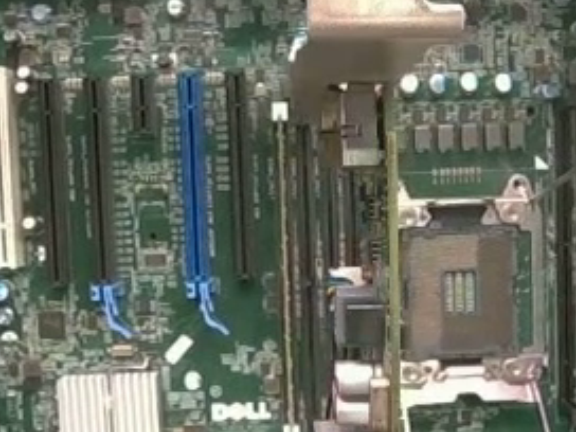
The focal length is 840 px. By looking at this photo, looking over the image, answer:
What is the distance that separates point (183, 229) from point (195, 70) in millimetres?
70

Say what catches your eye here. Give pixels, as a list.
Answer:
- bracket (369, 3)
- gpu (352, 363)

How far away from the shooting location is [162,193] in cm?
36.8

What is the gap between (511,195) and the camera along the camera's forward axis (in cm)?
36.9

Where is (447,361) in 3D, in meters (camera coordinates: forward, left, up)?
(0.369, -0.071, -0.065)

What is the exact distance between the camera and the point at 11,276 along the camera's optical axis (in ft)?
1.21

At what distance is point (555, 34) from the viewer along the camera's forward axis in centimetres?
36.8

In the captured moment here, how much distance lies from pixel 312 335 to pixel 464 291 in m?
0.07

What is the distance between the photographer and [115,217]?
368 mm

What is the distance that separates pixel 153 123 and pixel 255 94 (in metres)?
0.05

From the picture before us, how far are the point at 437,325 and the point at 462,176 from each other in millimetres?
67

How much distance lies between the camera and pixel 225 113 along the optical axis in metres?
0.37

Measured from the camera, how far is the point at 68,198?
1.201 feet

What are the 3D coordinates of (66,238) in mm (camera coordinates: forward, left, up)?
(366, 96, -10)

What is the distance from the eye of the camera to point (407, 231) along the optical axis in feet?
1.20
